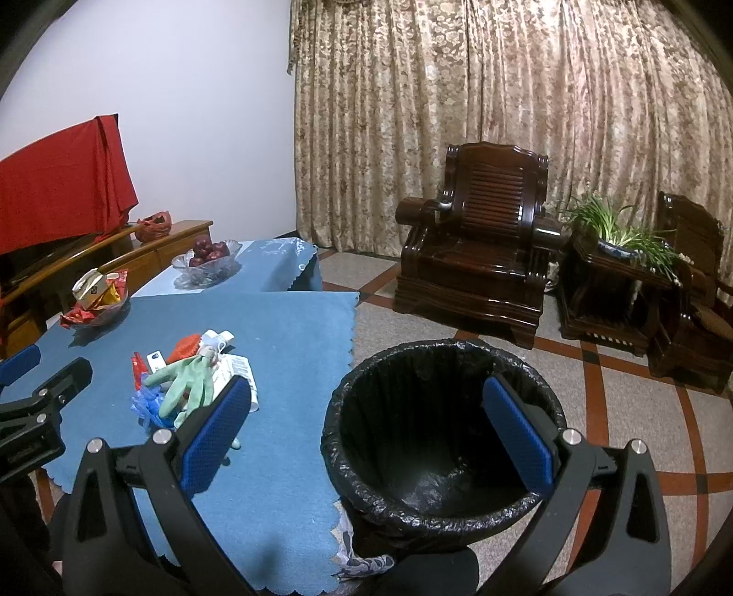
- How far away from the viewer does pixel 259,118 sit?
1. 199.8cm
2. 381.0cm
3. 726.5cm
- 1
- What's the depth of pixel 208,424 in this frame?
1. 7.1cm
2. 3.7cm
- 1
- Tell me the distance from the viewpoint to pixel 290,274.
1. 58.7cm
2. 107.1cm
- 2
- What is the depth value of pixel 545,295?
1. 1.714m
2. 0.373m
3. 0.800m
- 1
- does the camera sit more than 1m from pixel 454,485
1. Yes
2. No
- 2
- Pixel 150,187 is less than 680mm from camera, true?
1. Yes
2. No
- 2
